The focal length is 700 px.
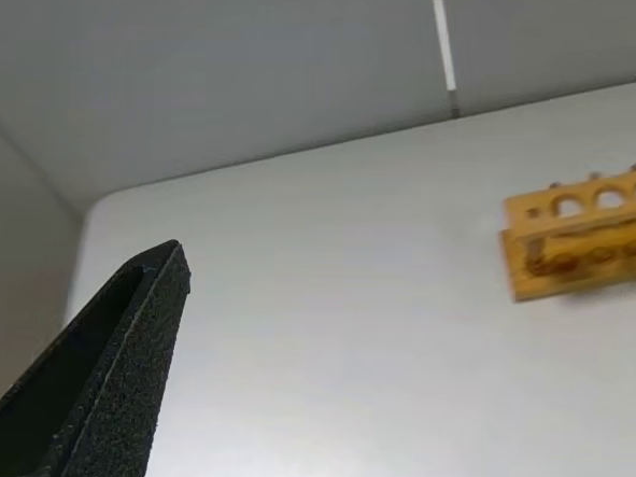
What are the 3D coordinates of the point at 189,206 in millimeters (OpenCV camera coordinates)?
(-122, -30, 704)

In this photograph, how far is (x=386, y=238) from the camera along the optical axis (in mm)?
608

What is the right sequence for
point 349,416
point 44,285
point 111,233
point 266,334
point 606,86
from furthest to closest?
1. point 44,285
2. point 111,233
3. point 606,86
4. point 266,334
5. point 349,416

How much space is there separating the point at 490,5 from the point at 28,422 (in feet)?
1.868

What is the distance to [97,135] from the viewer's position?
0.688 metres

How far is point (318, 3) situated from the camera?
584 millimetres

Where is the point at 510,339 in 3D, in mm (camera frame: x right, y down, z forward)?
(147, 77, 513)

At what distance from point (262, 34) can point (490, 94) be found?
0.707ft

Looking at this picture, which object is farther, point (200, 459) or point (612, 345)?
point (200, 459)

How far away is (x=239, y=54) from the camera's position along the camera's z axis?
62.0cm

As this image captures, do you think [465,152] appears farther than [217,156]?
No

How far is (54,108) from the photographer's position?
661mm

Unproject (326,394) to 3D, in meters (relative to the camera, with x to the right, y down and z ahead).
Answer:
(0.008, 0.120, 0.532)

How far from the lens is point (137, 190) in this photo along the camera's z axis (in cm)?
74.0

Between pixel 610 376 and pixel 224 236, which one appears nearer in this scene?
pixel 610 376

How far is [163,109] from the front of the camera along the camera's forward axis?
26.15 inches

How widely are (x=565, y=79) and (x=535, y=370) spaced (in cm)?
29.4

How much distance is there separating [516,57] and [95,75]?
0.369 metres

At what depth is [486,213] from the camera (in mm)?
593

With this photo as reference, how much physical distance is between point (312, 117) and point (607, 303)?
32.5 centimetres

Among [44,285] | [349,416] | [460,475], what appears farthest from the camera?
[44,285]

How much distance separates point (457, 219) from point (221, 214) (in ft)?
0.751

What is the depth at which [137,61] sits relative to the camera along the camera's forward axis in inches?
24.56
